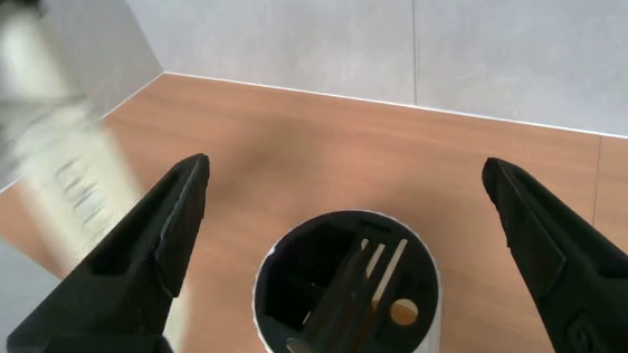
the surface at (425, 204) depth from viewpoint: 23 inches.
measured depth of the surface at (559, 98): 23 inches.
camera depth of the surface at (520, 145): 24 inches.
farther item, the surface at (611, 35) vs the surface at (476, 87): The surface at (476, 87).
depth at the surface at (200, 259): 24 inches.
the surface at (359, 340) z distance from camera: 10 inches.
